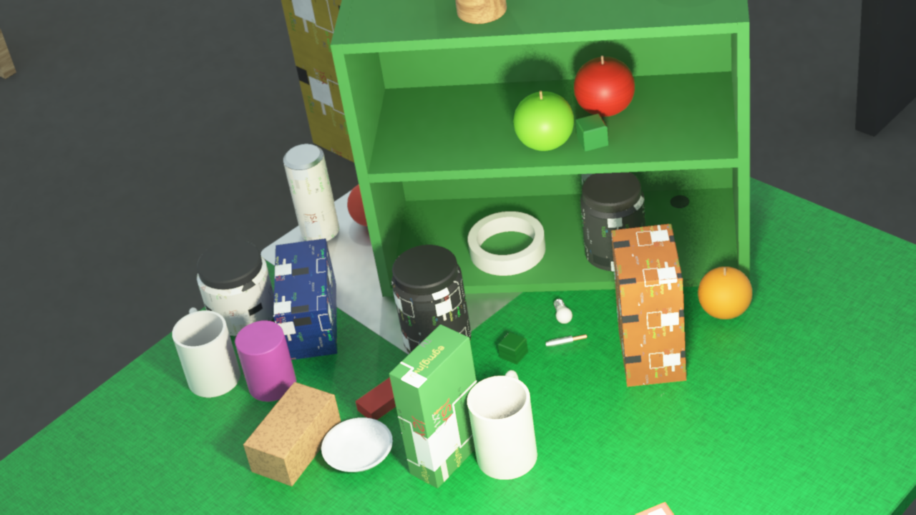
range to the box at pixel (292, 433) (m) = 1.82
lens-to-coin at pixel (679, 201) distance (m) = 2.10
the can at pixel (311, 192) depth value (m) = 2.08
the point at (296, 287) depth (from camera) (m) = 1.96
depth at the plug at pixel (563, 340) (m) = 1.94
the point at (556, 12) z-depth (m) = 1.79
